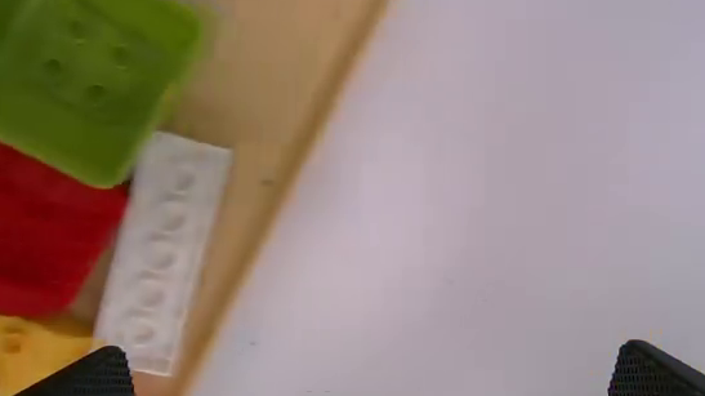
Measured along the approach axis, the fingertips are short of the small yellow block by 67 millimetres.
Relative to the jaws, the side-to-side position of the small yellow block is 136 millimetres left.
